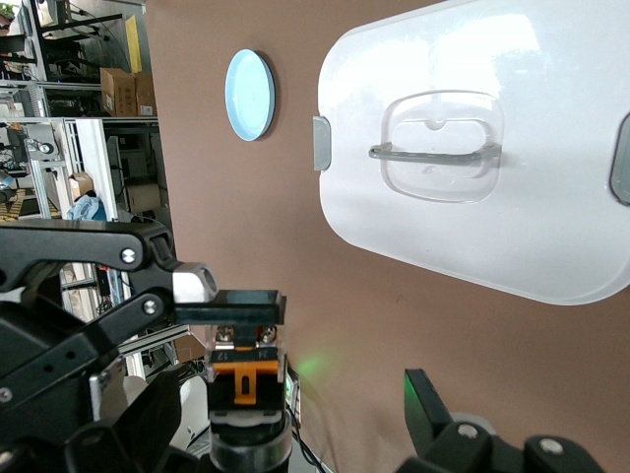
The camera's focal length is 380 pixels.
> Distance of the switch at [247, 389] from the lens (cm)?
14
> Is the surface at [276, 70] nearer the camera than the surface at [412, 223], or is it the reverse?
surface at [412, 223]
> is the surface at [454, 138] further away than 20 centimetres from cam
yes
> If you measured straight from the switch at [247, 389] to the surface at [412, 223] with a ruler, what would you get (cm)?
28
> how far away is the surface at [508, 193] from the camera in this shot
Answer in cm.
31
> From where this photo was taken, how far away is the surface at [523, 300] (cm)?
47
